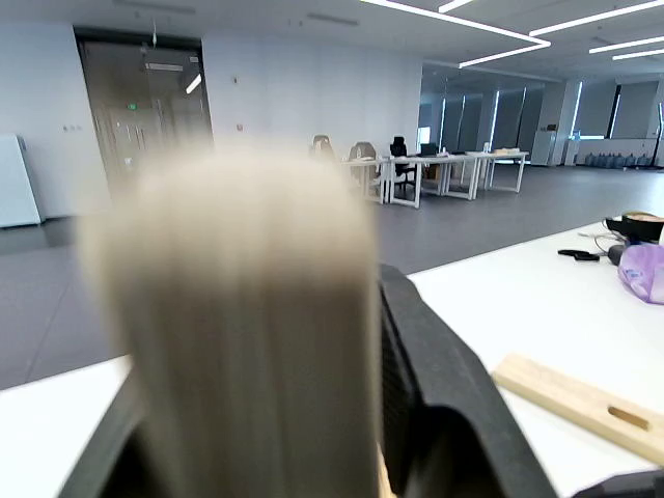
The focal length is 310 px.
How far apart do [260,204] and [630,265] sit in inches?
32.45

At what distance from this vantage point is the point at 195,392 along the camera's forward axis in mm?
55

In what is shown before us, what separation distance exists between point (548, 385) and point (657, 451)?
9.5cm

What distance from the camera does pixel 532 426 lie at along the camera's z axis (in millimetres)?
301

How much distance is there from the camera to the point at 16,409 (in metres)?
0.33

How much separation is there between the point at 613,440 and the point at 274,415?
14.62 inches

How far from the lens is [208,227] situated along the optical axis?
1.93 inches

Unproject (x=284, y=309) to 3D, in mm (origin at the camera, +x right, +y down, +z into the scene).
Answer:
(-8, 8, 53)

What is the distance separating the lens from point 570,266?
747 millimetres

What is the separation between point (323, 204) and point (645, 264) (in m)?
0.81

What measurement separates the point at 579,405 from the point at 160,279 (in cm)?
40.4

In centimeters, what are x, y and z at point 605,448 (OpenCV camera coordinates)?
(24.3, 16.5, 27.4)

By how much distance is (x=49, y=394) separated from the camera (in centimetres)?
35.0

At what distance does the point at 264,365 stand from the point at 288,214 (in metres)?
0.03

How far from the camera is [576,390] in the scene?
1.089ft

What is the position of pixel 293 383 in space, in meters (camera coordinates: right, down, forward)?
(-0.007, 0.022, 0.057)

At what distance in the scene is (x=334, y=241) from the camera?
5.2cm

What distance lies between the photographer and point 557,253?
0.84m
